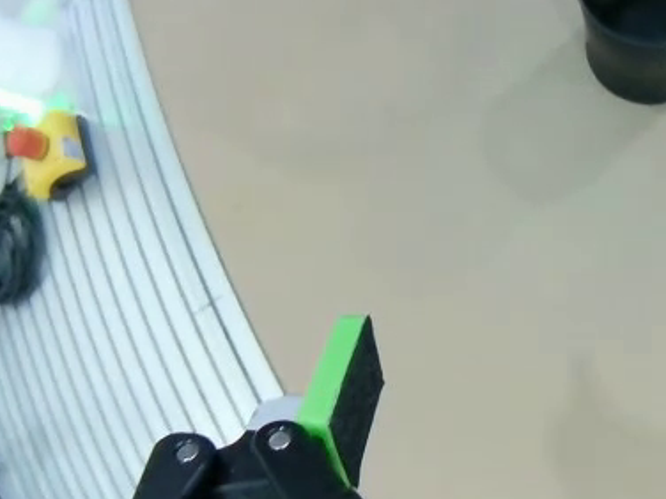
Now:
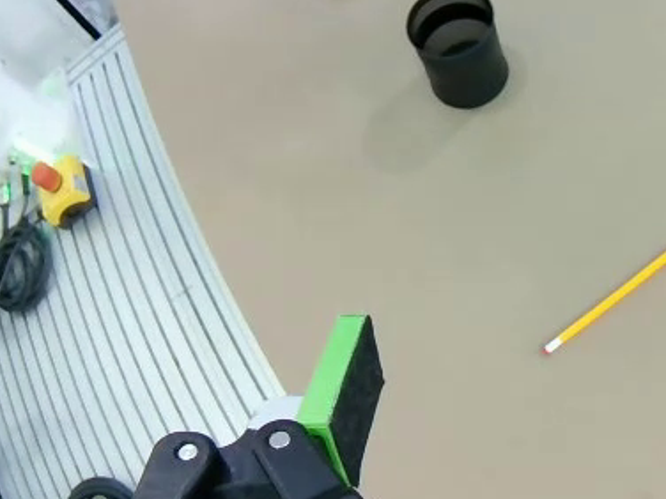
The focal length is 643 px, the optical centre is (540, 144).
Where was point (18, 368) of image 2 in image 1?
[13, 371]
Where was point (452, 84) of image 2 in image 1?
[644, 72]
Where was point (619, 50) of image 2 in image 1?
out of view
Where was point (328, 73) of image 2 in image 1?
[418, 21]
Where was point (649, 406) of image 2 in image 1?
out of view
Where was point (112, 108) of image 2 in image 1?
[114, 38]
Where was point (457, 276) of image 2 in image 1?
[631, 376]
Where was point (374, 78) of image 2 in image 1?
[494, 35]
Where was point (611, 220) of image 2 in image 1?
out of view
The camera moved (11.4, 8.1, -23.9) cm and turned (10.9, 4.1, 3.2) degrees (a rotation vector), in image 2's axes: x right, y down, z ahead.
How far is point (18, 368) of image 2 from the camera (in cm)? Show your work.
In image 1: (13, 371)
Lens distortion: too large to triangulate
Depth ~ 69.4 cm
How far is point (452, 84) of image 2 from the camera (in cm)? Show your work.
In image 1: (644, 72)
Lens distortion: small
With the camera's turn undone = (644, 72) rotated by (-10.9, -4.1, -3.2) degrees = (596, 190)
Parallax in x = 596 - 452 = 144 px
Pixels from centre = 596 - 540 = 56 px
Depth = (focal length * move right - pixels from centre * move ahead) / parallax = (643 * 11.4 - 56 * (-23.9)) / 144 = (7330.2 - (-1338.4)) / 144 = 8668.6 / 144 = 60.2 cm
